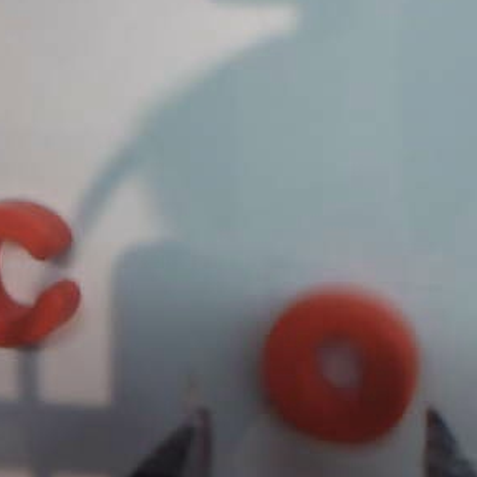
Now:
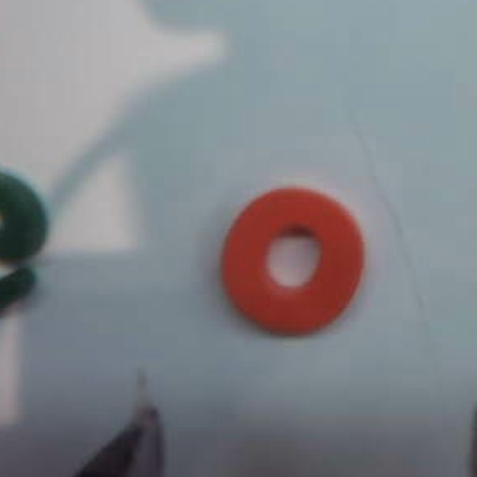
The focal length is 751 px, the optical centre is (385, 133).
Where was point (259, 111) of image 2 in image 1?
out of view
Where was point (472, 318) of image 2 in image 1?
out of view
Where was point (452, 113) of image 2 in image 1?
out of view
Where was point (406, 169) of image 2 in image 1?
out of view
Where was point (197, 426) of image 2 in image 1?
out of view
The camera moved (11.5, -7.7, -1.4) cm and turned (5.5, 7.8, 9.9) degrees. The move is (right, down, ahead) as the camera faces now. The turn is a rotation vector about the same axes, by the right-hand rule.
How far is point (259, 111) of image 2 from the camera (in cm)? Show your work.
Same point in image 1: out of view, so can't triangulate
Estimated depth ≈ 13.5 cm
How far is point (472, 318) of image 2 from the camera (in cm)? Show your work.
Same point in image 1: out of view, so can't triangulate
Estimated depth ≈ 13.6 cm
